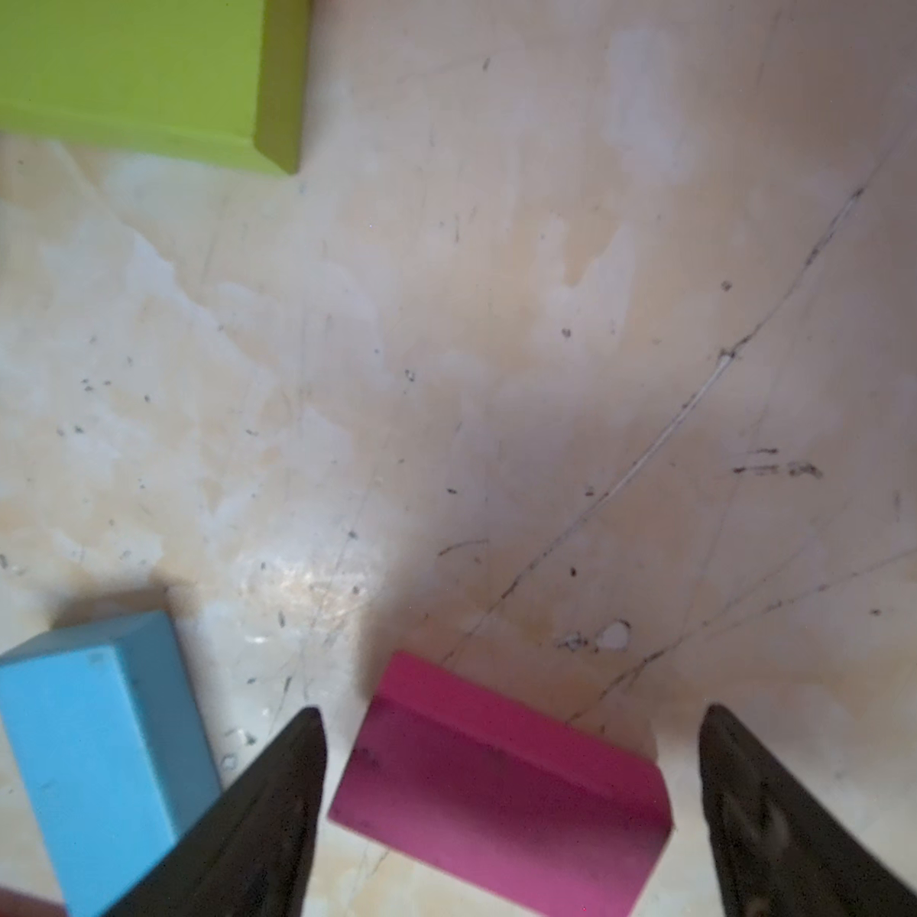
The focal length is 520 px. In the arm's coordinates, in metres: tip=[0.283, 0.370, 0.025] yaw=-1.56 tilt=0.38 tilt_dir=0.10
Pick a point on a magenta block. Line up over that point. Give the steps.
Magenta block: at (506, 784)
Spot straight below the gripper: (506, 745)
Gap right in the image: about 0.000 m
Gap up in the image: about -0.007 m
Image right, in the arm's axes = (cos(yaw), sin(yaw)) = (cos(-1.56), sin(-1.56)) = (0.011, -1.000)
Image up, in the arm's axes = (-sin(yaw), cos(yaw)) = (1.000, 0.011)
Move = gap right * image right + gap up * image up = 0.000 * (0.011, -1.000) + (-0.007) * (1.000, 0.011) = (-0.007, 0.000) m
New position = tip + move = (0.283, 0.370) + (-0.007, 0.000) = (0.276, 0.370) m
Distance to move = sqrt((-0.007)^2 + 0.000^2) = 0.007 m
Lined up to begin with (within 0.02 m)? 0.007 < 0.02, so yes
